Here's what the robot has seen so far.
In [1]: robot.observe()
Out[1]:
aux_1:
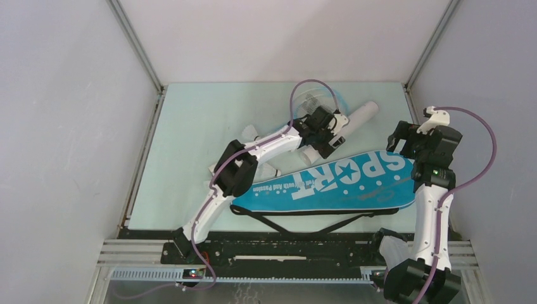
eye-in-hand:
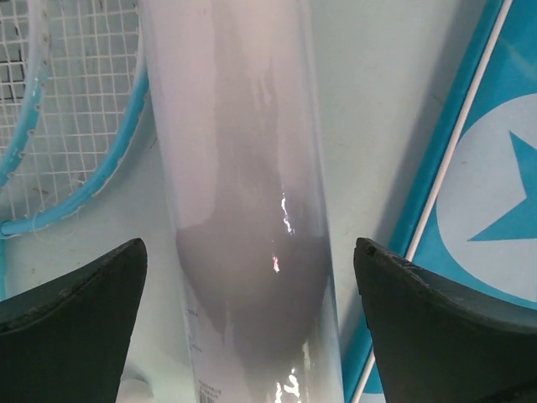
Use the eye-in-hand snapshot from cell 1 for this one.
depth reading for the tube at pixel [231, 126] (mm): 124
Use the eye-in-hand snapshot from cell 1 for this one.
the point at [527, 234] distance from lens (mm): 165
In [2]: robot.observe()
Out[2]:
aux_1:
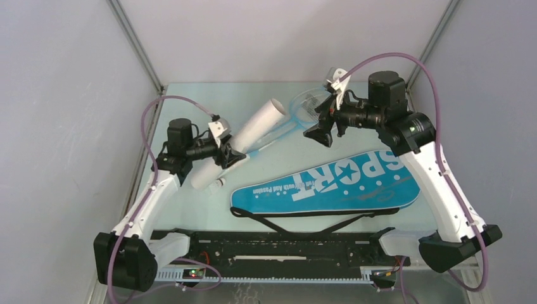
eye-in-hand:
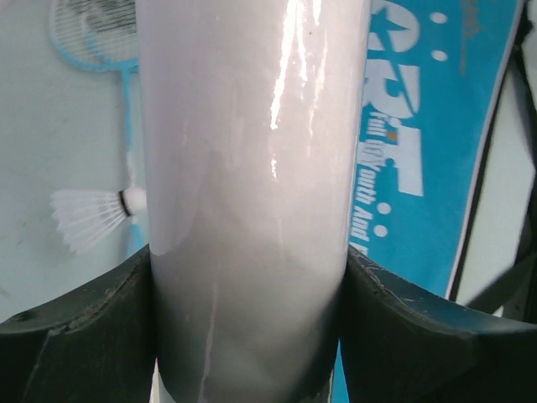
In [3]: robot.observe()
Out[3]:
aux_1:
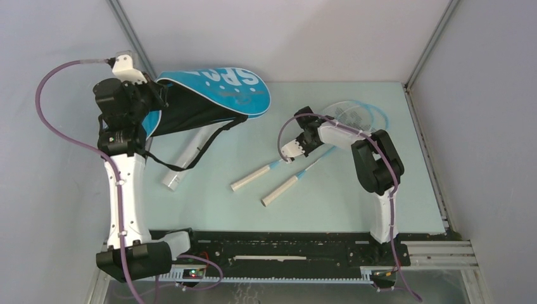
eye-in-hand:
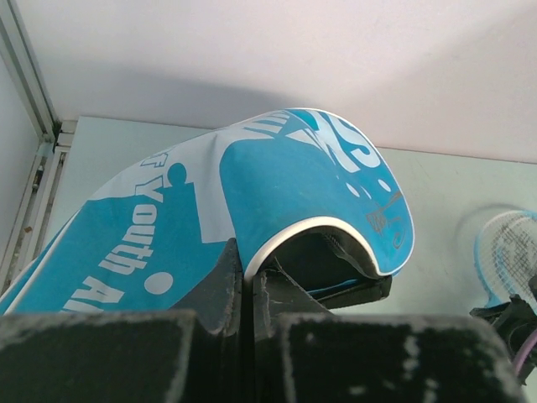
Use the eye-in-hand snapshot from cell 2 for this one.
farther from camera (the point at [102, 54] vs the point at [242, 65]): point at [102, 54]
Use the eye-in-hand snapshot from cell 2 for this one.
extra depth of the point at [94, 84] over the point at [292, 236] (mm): 347
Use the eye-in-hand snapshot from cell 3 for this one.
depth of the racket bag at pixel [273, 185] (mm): 132
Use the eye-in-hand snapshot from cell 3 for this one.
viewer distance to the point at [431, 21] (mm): 526
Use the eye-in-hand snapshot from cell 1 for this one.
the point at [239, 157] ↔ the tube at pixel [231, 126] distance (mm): 11
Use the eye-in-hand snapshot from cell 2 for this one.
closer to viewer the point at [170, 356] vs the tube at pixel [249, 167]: tube at pixel [249, 167]
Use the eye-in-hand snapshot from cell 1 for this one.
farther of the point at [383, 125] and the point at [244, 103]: point at [383, 125]
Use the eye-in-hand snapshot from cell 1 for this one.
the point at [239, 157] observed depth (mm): 125
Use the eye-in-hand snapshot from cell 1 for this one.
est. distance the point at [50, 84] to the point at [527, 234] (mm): 234
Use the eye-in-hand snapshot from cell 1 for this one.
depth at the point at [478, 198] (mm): 163
